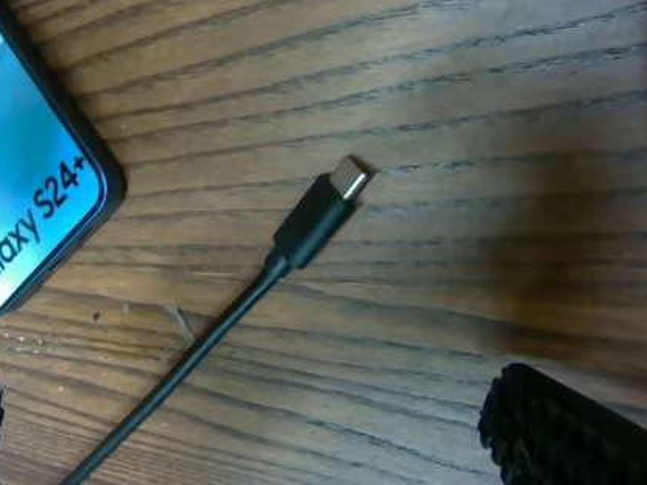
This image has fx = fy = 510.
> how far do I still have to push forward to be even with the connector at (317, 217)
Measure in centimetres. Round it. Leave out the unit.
3
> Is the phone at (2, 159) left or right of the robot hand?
left
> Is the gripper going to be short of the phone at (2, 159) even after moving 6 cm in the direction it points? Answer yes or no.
yes
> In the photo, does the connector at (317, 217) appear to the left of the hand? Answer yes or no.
no
